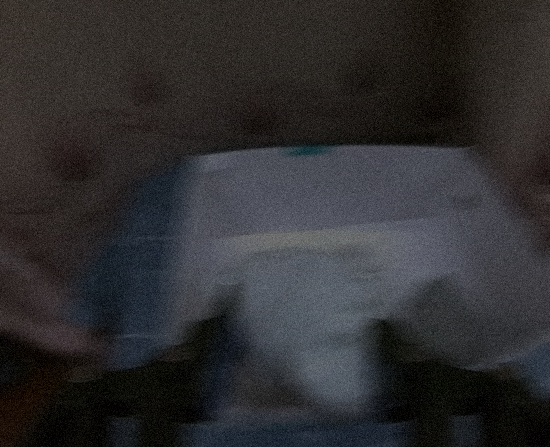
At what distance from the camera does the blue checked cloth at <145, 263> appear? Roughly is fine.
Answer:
34 cm
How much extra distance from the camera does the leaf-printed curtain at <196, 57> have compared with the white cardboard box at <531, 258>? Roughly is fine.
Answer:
14 cm
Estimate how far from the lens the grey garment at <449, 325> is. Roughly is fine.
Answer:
23 cm
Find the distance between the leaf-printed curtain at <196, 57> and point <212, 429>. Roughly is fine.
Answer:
40 cm
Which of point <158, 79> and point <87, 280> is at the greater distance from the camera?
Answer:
point <87, 280>
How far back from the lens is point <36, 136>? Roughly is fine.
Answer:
34 cm
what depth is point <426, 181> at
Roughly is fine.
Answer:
33 cm
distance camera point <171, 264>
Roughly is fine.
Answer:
34 cm
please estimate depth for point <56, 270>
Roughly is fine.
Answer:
47 cm
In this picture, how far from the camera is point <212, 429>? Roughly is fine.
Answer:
22 cm
